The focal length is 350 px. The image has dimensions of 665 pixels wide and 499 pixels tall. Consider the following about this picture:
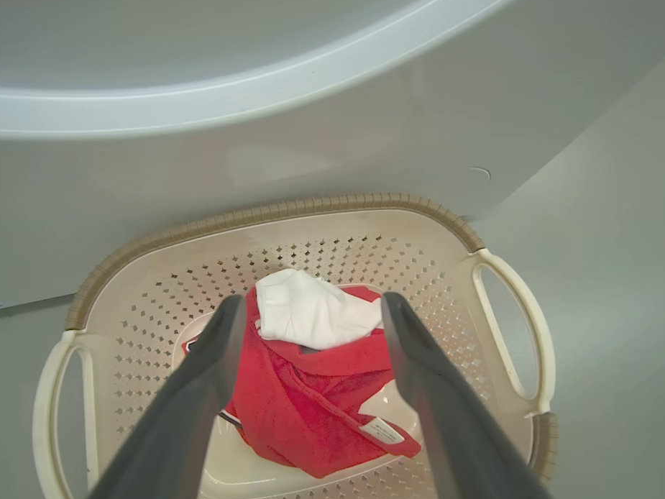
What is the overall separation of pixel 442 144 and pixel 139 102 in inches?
6.51

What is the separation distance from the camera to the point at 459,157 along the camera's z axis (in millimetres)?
243

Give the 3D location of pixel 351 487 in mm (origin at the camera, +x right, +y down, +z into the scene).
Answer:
(15, 173, 247)

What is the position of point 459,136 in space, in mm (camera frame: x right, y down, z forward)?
(75, -66, 216)

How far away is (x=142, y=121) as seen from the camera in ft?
0.441

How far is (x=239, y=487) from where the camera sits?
0.850ft

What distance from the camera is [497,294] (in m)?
0.419

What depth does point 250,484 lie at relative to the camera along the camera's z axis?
0.860 ft

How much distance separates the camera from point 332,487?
0.251 metres

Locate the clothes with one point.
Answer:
(313, 407)

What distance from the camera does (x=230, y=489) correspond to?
0.256m

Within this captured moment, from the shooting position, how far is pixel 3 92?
0.111 meters
